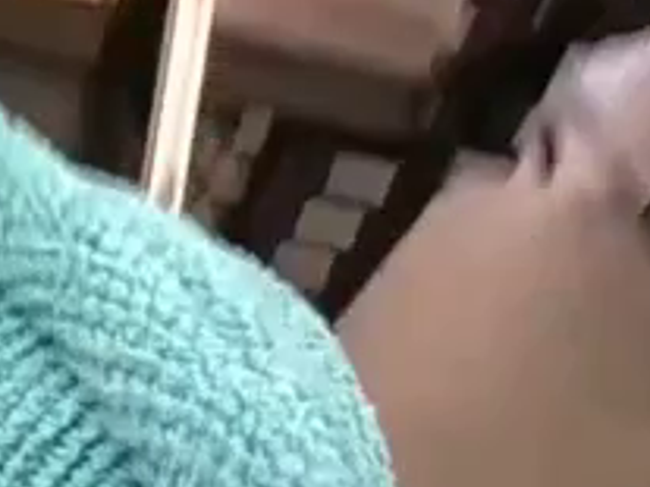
Range to point (281, 416) (cm)?
Maybe 7.5 cm.
Along the camera's viewing axis, how much farther is point (255, 117) than point (189, 54) (cm)?
Around 9.8 cm deeper.
Give me the range from the camera to point (529, 347). In cm, please.
Somewhere near 206.0 cm.
For my depth test, please say which of point (277, 240) and point (299, 450) is the farther object.
The more distant is point (277, 240).
What distance is point (639, 394) from the camera at (cm)?
I'd estimate 211.2 cm.
What's the spatial distance between point (255, 117) and point (639, 394) (cm)?
I'd say 165.2 cm.
distance from point (277, 240) to point (281, 416) (cm)?
roughly 63.8 cm
What's the 3D distance point (529, 347) to point (299, 450) (cm)?
My estimate is 203.2 cm.
